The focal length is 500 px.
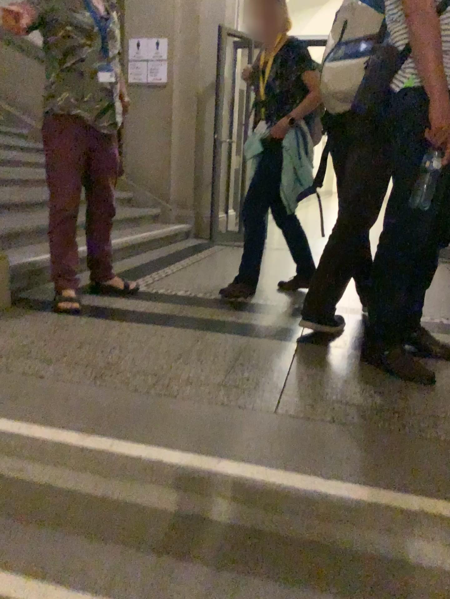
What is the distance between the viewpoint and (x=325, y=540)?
1.15 metres

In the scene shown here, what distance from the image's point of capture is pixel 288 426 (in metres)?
1.37

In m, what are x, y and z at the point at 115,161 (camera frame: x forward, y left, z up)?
(2.71, 0.59, 0.71)

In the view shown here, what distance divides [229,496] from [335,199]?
197 centimetres

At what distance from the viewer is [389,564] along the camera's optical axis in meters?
1.10

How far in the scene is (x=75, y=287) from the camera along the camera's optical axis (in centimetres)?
251

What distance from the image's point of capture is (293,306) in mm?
2625

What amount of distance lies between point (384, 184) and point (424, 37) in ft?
2.33

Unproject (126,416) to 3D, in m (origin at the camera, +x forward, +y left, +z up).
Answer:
(1.38, 0.27, -0.34)

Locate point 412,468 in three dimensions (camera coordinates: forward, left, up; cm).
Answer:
(120, -45, -42)

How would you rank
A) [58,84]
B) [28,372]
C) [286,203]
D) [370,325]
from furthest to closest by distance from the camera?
1. [286,203]
2. [58,84]
3. [370,325]
4. [28,372]

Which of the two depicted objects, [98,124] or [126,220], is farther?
[126,220]

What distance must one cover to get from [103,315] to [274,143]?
1349 millimetres

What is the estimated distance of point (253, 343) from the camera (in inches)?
79.7

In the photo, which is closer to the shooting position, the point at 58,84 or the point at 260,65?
the point at 58,84

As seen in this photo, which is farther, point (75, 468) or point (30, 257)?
point (30, 257)

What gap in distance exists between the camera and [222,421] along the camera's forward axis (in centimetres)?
138

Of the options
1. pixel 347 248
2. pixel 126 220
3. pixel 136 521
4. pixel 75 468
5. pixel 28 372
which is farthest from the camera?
pixel 126 220

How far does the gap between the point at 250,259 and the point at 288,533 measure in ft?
6.23

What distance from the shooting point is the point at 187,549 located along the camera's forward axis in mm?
1111

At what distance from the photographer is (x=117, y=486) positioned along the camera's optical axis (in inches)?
50.3

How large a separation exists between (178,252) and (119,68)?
6.27ft

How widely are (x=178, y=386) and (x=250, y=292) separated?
4.38ft
